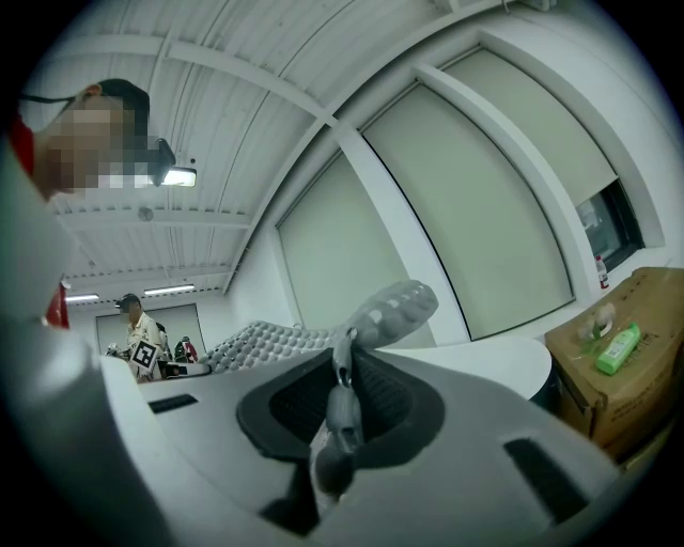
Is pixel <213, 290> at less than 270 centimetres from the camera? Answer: no
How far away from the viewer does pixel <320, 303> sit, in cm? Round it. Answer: I'd estimate 183 centimetres.
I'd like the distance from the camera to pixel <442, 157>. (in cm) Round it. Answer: It's about 90 centimetres away.
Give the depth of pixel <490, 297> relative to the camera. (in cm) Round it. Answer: The camera is 81 centimetres from pixel <490, 297>.
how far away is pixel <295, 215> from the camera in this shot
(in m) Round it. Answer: Approximately 2.04 metres.
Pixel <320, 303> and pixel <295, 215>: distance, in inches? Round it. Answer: Roughly 47 inches in a straight line.
